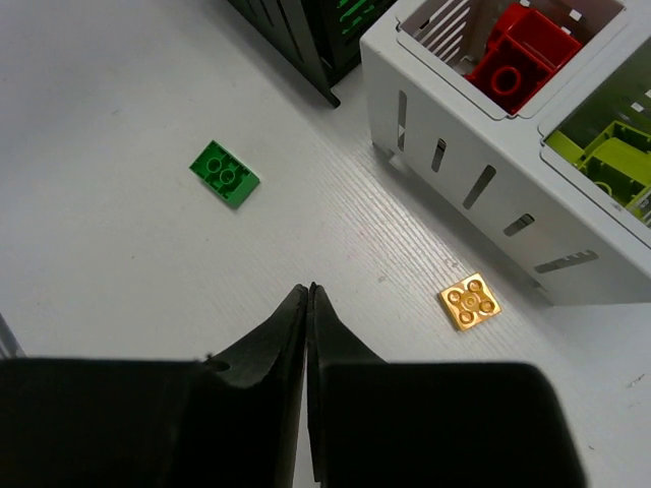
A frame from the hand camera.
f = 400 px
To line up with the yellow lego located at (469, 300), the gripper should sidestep right.
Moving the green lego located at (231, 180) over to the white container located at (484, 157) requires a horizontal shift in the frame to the right.
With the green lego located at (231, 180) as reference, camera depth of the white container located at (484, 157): closer.
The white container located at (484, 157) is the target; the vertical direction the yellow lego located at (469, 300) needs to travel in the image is up.
